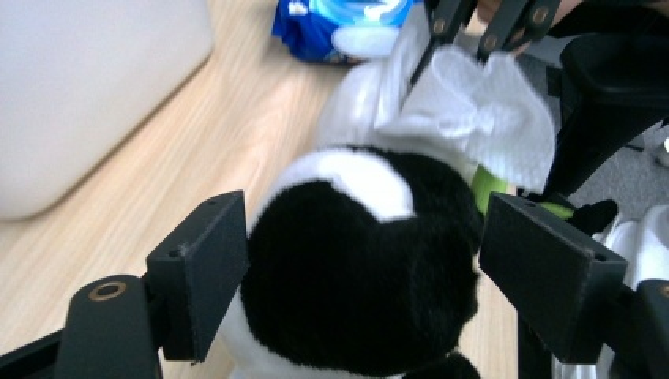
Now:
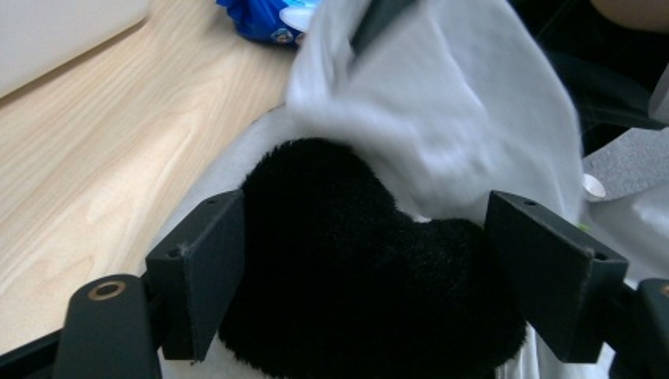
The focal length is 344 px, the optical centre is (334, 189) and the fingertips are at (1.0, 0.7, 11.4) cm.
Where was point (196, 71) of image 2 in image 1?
[258, 102]
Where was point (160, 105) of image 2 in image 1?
[231, 140]
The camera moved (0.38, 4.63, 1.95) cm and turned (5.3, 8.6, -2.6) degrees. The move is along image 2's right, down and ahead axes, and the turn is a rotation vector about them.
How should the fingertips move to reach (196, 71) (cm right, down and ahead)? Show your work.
Same point in image 1: (258, 102)
Lens distortion: small
Corrected for the turn = (258, 102) rotated by (-5.3, -8.6, 2.6) degrees = (207, 128)
Shift in y = 128 - 71 = 57 px
Pixels from centre = 128 - 189 = -61 px
Depth = (focal length × move down - pixels from centre × move ahead) / shift = (344 × 4.63 - (-61) × 1.95) / 57 = (1592.72 - (-118.95)) / 57 = 1711.67 / 57 = 30.0 cm
Right of the camera = (x - centre x) × depth / focal length = (196 - 334) × 30.0 / 344 = -12.0 cm
Down from the camera = (y - centre y) × depth / focal length = (71 - 189) × 30.0 / 344 = -10.3 cm
Offset = (right, down, depth) - fingertips = (-12.0, -10.3, 30.0) - (1.0, 0.7, 11.4) = (-13.0, -11.0, 18.6) cm
Is that point where the fingertips would close? no
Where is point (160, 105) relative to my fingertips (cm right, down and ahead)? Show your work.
Same point in image 1: (231, 140)
Lens distortion: small
Corrected for the turn = (231, 140) rotated by (-5.3, -8.6, 2.6) degrees = (175, 164)
Shift in y = 164 - 105 = 59 px
Pixels from centre = 164 - 189 = -25 px
Depth = (focal length × move down - pixels from centre × move ahead) / shift = (344 × 4.63 - (-25) × 1.95) / 59 = (1592.72 - (-48.75)) / 59 = 1641.47 / 59 = 27.8 cm
Right of the camera ≈ -14.2 cm
Down from the camera ≈ -6.9 cm
Offset = (right, down, depth) - fingertips = (-14.2, -6.9, 27.8) - (1.0, 0.7, 11.4) = (-15.2, -7.6, 16.4) cm
Is that point where the fingertips would close? no
